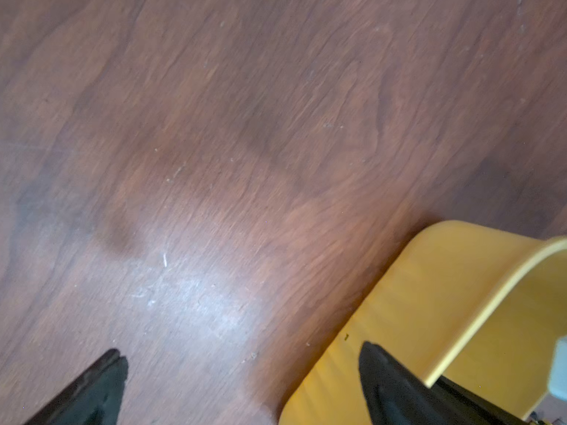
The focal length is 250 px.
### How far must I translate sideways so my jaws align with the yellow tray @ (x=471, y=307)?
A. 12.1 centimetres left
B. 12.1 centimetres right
B

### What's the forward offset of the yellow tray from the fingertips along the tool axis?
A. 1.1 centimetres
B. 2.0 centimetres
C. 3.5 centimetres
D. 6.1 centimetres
C

